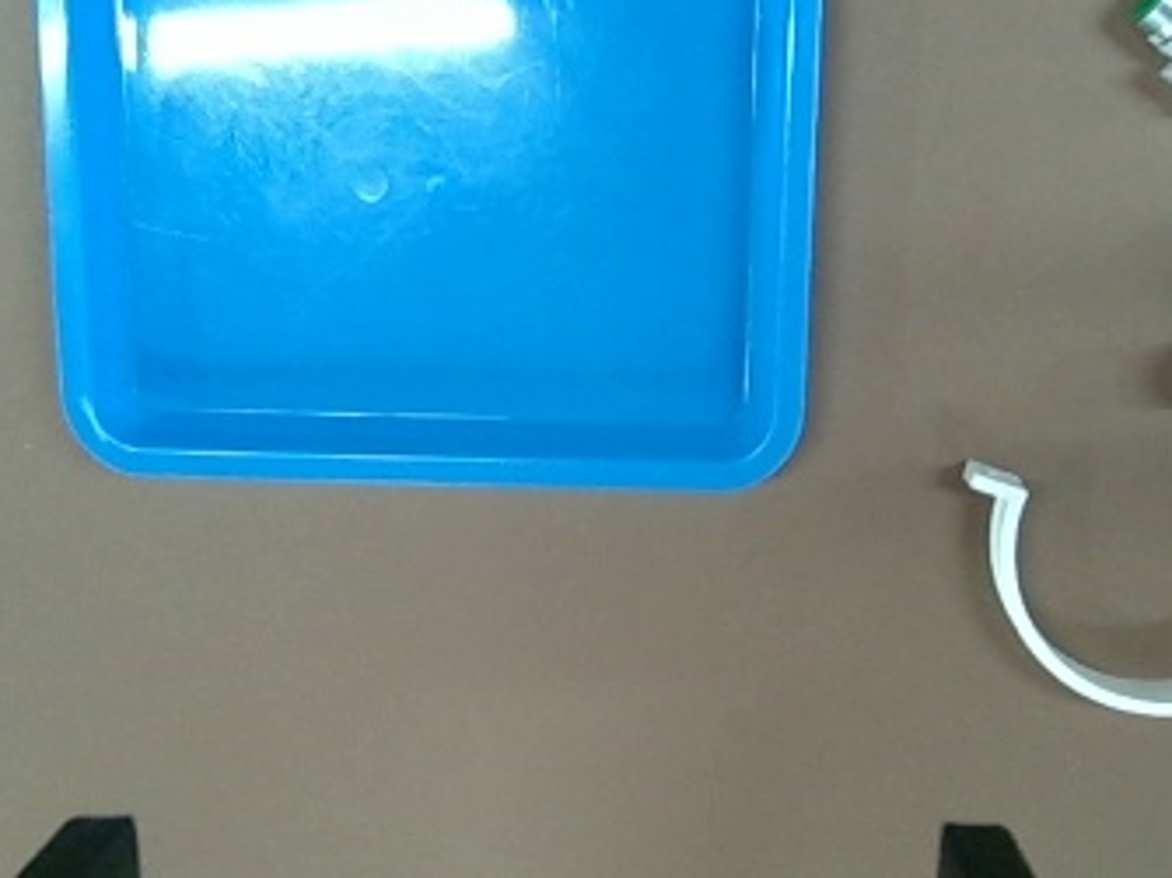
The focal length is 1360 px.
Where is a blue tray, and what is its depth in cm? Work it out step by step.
Pixel: (428, 155)
Endpoints: (50, 178), (813, 178)
Size in pixels = 813 - 50 = 763 px
Physical size ~ 32.9 cm
Depth = focal length * physical size / size in pixels = 1360 * 32.9 / 763 = 58.6 cm
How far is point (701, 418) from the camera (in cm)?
62.6
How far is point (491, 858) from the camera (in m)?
0.675
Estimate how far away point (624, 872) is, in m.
0.675
